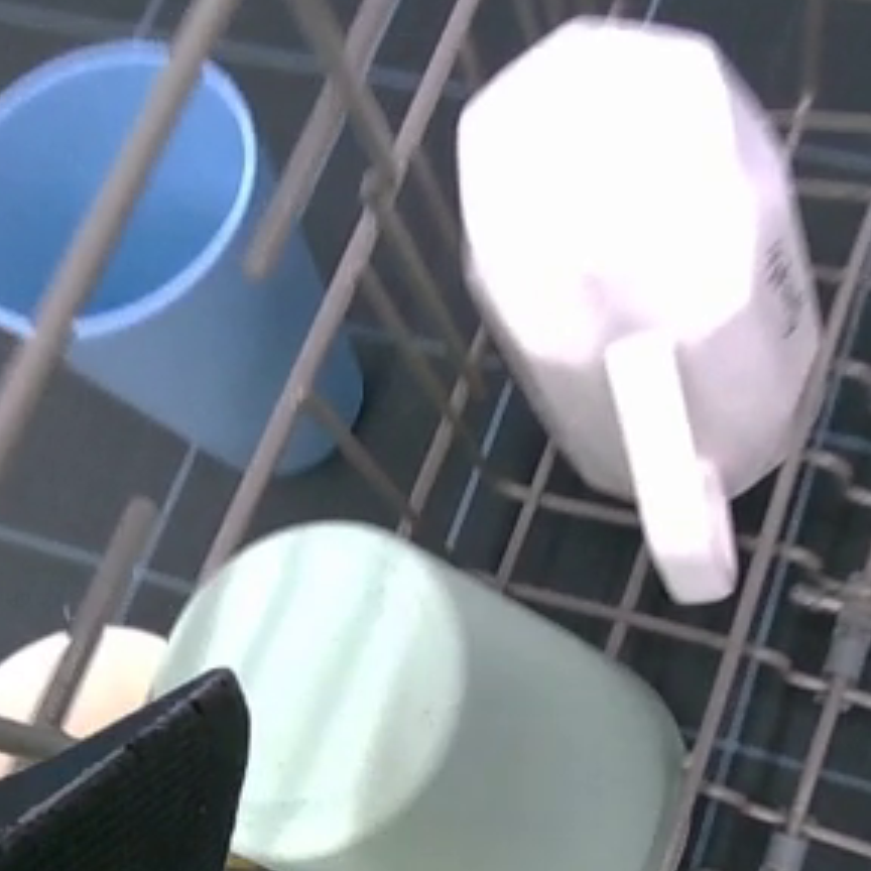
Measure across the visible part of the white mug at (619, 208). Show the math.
Real size ≈ 12.3 cm
Edge pixels: (532, 47), (764, 475)
Size in the image = √((764 - 532)² + (475 - 47)²) = 487 px
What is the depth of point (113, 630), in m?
0.291
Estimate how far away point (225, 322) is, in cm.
31.2
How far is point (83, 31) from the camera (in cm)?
49.3
